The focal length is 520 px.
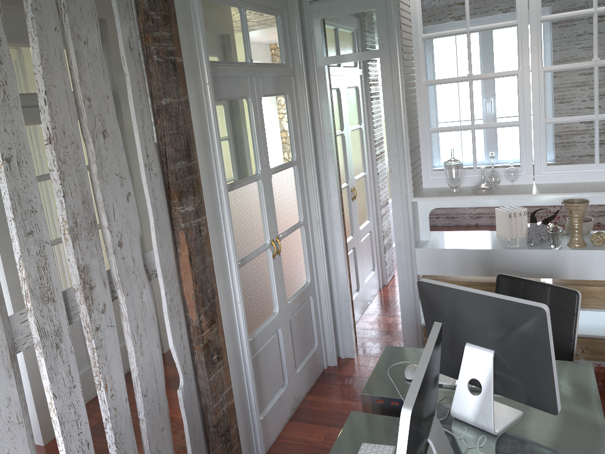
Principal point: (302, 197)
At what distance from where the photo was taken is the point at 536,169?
11.3ft

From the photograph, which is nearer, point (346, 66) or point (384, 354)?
point (384, 354)

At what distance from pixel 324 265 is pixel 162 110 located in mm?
1888

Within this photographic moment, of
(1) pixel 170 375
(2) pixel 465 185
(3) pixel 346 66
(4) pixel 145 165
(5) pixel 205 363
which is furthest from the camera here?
(3) pixel 346 66

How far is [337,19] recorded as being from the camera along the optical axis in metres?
3.45

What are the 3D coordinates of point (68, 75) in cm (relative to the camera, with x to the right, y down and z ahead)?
(-79, -41, 176)

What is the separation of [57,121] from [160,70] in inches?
21.5

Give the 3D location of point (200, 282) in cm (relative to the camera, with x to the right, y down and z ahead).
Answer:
(-46, 38, 234)

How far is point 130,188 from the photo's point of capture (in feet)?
6.61

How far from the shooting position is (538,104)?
335cm

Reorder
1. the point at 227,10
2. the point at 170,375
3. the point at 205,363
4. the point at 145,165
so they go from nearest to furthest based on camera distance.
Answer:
1. the point at 145,165
2. the point at 205,363
3. the point at 227,10
4. the point at 170,375

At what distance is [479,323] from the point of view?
1.80 meters

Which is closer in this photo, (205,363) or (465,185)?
(205,363)

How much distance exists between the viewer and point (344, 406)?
10.9ft

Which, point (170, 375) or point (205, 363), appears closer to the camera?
point (205, 363)

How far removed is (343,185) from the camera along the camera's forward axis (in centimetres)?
431

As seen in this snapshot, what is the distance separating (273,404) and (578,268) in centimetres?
200

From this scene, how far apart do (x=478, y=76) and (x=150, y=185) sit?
2351mm

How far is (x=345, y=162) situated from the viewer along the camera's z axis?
4381 mm

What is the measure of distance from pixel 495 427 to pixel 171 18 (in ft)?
6.61

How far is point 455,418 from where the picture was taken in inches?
74.9

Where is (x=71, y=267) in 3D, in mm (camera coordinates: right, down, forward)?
(-776, 235, 1760)

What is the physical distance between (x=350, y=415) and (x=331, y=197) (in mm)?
1897
